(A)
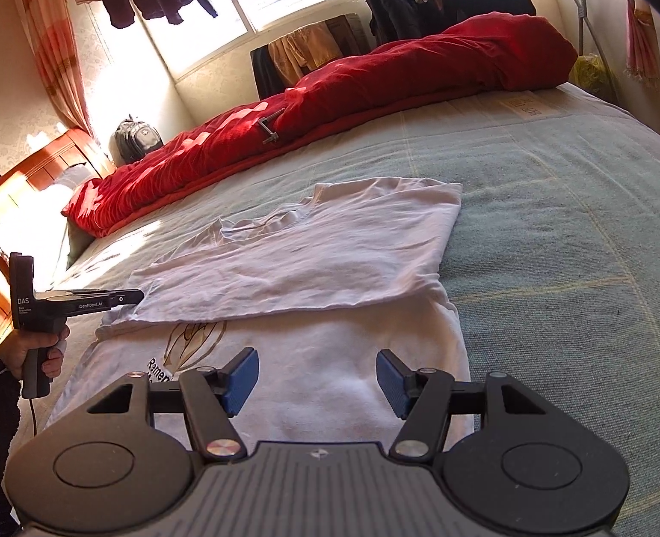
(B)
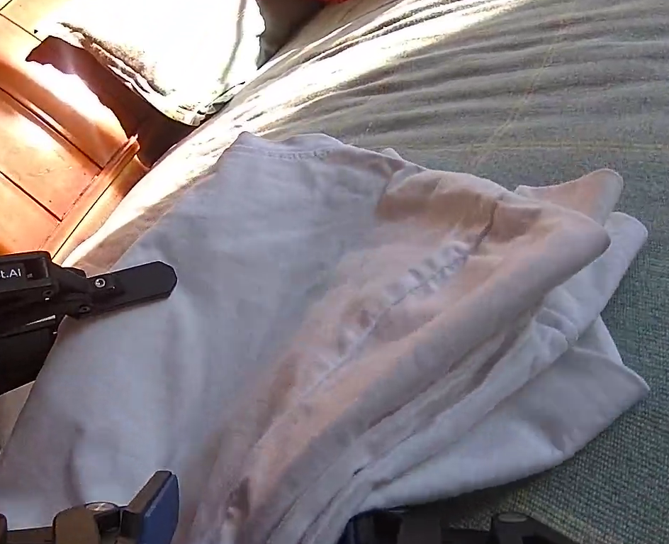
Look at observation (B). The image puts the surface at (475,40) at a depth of 39 cm.
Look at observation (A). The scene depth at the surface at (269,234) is 37 cm.
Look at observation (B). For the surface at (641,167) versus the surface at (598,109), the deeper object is the surface at (598,109).
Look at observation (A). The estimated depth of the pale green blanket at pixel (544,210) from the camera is 24 cm.
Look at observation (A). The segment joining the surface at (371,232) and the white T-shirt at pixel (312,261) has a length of 6 cm.
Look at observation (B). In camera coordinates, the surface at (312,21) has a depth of 93 cm.
